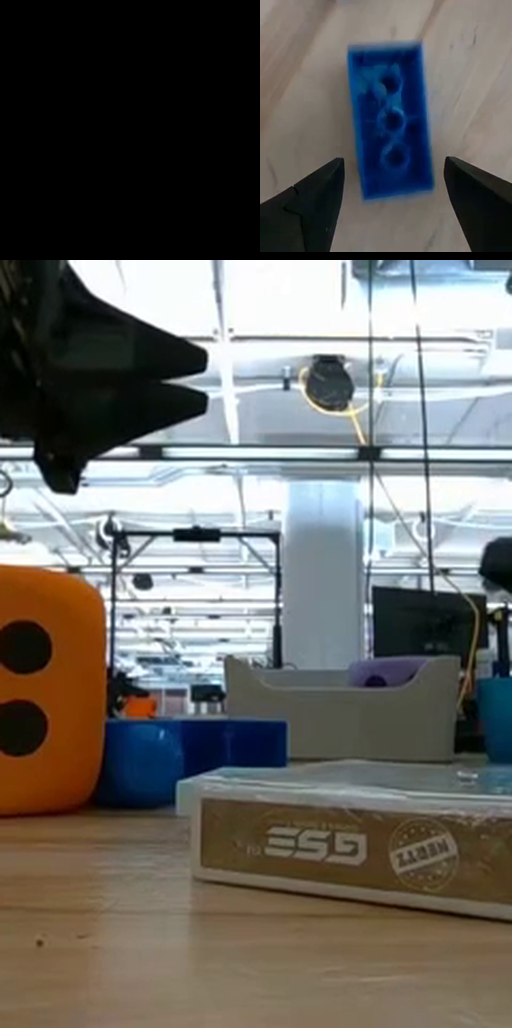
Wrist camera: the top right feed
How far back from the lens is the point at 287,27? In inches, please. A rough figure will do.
approximately 4 in
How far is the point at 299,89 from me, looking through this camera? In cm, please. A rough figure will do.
approximately 11 cm
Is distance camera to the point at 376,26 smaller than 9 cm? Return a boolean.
false
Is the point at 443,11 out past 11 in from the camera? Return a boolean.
false
